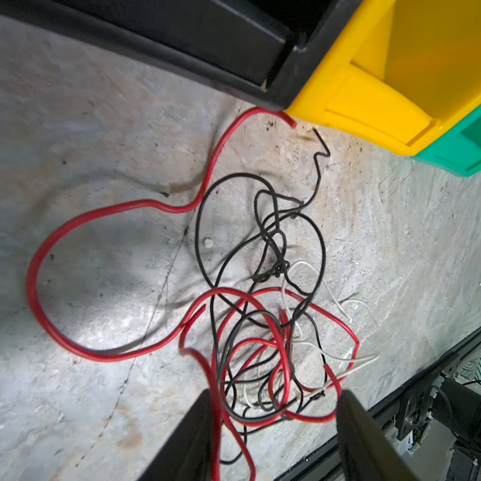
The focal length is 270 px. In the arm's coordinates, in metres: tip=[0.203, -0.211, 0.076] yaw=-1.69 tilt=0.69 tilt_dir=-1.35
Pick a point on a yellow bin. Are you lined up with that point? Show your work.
Yellow bin: at (419, 61)
Where the gripper would land if lowered straight down: (194, 321)
Error right in the picture ≈ 0.152 m
Error up in the picture ≈ 0.141 m
Picture right, in the arm's axes = (cos(yaw), sin(yaw)) = (cos(-1.69), sin(-1.69)) = (-0.119, -0.993)
Picture up, in the arm's axes = (-sin(yaw), cos(yaw)) = (0.993, -0.119)
Move = error right × picture right + error up × picture up = 0.152 × (-0.119, -0.993) + 0.141 × (0.993, -0.119) = (0.122, -0.168) m
New position = tip + move = (0.203, -0.211) + (0.122, -0.168) = (0.325, -0.379) m
Length of the move = √(0.122² + (-0.168)²) = 0.208 m
Lined up (within 0.02 m)? 0.208 ≥ 0.02, so no
